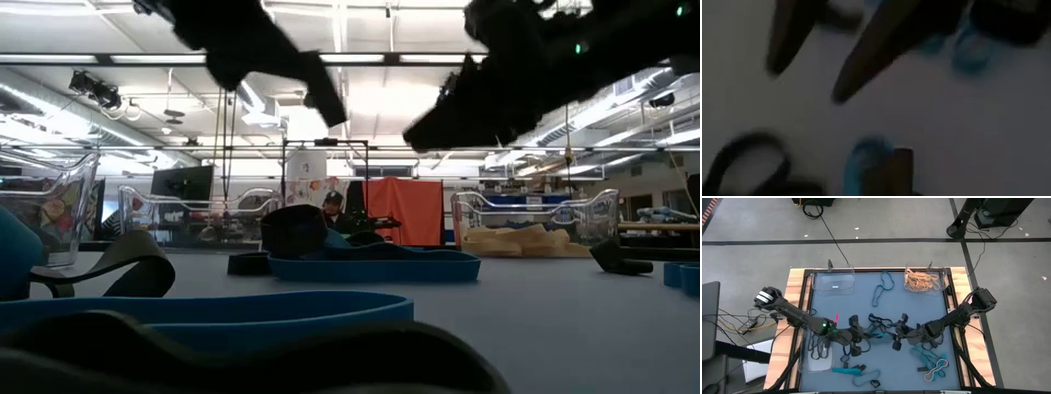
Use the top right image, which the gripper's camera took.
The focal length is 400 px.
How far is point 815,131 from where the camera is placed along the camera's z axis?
1.053 ft

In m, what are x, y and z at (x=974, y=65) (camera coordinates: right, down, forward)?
(0.086, -0.028, 0.365)

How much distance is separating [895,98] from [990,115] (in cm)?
7.9

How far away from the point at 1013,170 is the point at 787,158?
16.8 cm

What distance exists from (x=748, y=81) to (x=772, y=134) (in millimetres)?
74

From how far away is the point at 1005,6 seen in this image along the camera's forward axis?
0.200 m

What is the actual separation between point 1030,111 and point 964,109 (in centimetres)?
5.4

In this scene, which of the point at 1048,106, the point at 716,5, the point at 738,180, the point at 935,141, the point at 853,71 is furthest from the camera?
the point at 716,5

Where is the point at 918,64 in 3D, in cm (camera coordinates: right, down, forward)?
(3.8, -3.0, 37.4)

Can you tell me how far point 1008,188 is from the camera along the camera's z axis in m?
0.287

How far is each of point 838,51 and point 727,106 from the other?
11.3 cm

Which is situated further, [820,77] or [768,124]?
[820,77]

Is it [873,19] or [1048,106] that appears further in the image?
[1048,106]

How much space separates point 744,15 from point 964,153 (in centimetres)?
26.6

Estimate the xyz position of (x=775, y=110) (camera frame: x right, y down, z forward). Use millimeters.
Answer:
(-84, 11, 336)

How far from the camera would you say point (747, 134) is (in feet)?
1.045

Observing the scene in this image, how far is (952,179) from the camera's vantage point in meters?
0.292

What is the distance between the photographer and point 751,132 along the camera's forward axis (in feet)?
1.049

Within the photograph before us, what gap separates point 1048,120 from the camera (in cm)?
33.0

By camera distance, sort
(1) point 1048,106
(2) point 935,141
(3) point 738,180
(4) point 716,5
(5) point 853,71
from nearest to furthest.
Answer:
(5) point 853,71, (3) point 738,180, (2) point 935,141, (1) point 1048,106, (4) point 716,5

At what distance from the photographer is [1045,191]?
0.285 meters

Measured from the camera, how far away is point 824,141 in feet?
1.031

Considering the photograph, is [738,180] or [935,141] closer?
[738,180]
